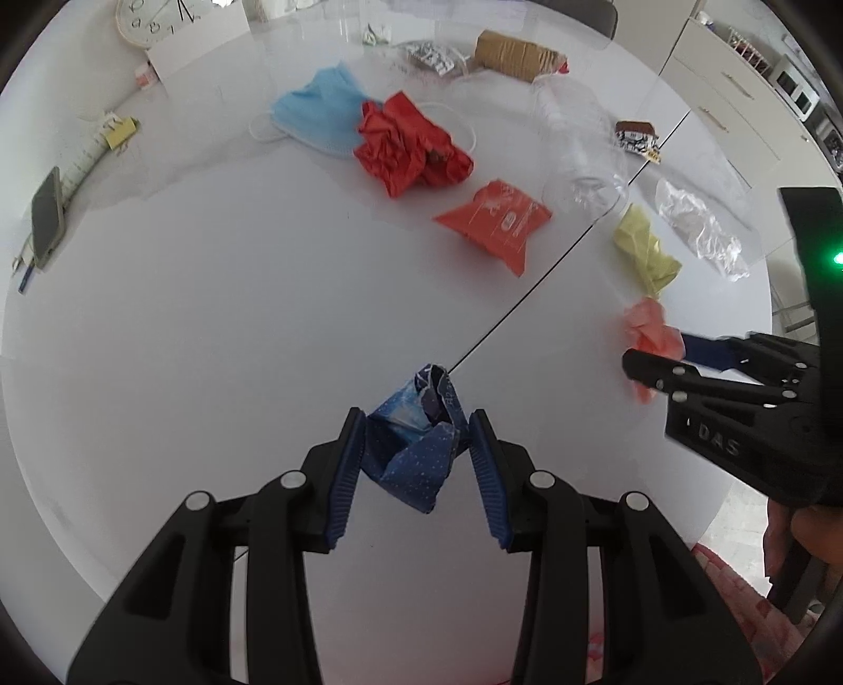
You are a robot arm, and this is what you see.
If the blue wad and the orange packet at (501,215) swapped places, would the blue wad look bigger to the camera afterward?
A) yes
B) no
B) no
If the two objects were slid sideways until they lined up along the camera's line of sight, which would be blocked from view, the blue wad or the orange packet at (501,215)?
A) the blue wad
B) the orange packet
B) the orange packet
